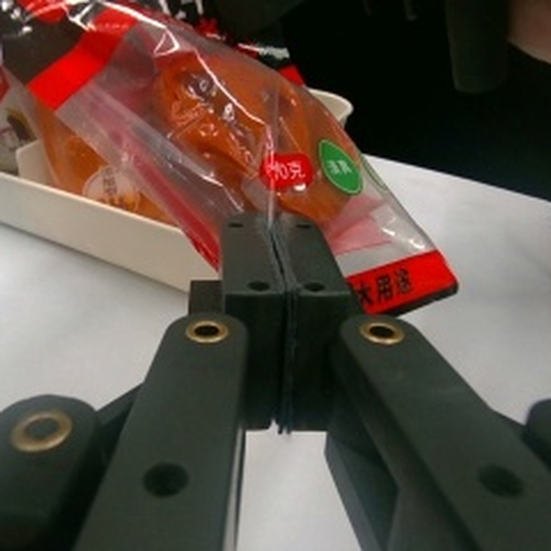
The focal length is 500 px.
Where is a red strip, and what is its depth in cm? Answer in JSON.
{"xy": [70, 74], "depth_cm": 14.0}
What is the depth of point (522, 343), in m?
0.286
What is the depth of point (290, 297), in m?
0.086
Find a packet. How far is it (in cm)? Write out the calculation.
Location: (226, 141)
Endpoints: (147, 195), (266, 67)
Apparent size = √((266 - 147)² + (195 - 67)²) = 175 px
True size ≈ 5.0 cm
Depth = focal length · true size / apparent size = 500 · 5.0 / 175 = 14.3 cm
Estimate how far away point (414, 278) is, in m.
0.142
